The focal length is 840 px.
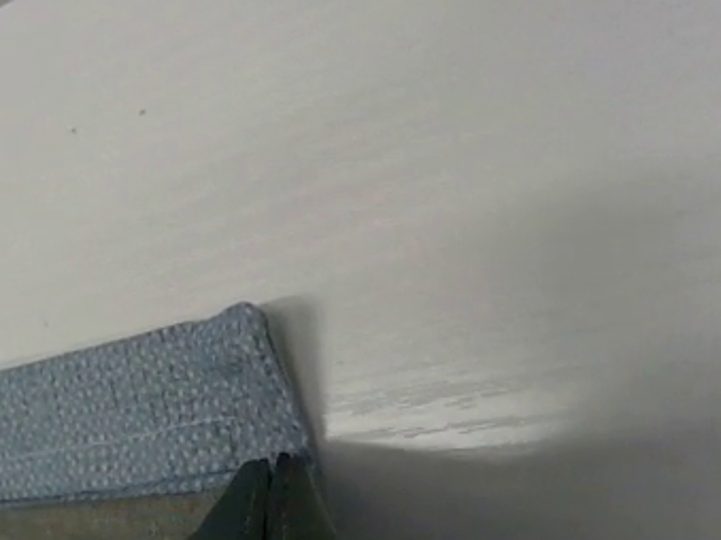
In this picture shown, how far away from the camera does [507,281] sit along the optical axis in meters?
0.146

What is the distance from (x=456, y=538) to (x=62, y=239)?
10.9 cm

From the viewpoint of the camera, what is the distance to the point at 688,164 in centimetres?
13.7

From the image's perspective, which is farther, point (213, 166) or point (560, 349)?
point (213, 166)

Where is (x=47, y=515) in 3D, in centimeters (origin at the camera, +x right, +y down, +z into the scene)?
(-6.8, 5.3, 17.4)

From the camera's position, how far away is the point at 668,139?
0.139 metres

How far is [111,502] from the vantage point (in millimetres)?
167

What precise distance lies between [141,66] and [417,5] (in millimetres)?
62

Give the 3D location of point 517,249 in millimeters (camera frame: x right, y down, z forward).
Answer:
(27, -3, 146)

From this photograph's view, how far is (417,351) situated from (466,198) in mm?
28

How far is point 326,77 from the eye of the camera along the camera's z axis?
6.50 inches

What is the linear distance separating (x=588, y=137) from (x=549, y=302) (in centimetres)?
2.8

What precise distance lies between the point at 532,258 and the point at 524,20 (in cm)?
4.1

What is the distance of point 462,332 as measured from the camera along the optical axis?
0.148 metres

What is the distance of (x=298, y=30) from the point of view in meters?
0.169

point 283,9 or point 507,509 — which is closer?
point 507,509

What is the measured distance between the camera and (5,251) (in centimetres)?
19.4

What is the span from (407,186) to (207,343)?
0.049 meters

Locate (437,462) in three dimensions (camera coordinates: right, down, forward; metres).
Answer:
(0.014, 0.034, 0.147)

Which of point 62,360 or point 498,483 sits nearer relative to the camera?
point 498,483

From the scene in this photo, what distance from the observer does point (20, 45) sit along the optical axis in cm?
20.0
